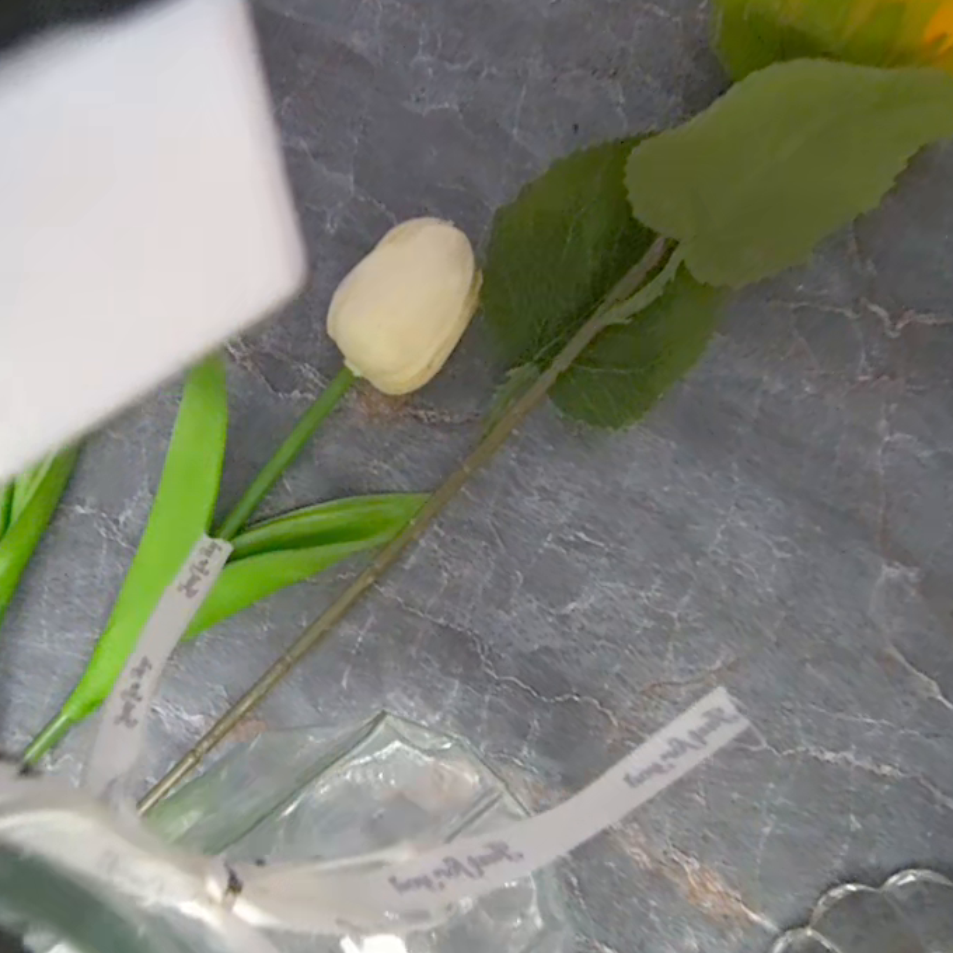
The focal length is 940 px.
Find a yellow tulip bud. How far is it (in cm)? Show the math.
Position in the image: (397, 313)
Edges: (359, 263), (458, 342)
Apparent span = √((458 − 359)² + (342 − 263)²) = 127 px
Real span ≈ 3.3 cm
Depth = focal length × real span / apparent span = 940 × 3.3 / 127 = 24.4 cm
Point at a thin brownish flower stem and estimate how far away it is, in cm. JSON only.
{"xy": [639, 283], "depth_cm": 26.1}
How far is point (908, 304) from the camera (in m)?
0.27
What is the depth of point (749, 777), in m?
0.28
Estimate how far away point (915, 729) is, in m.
0.27
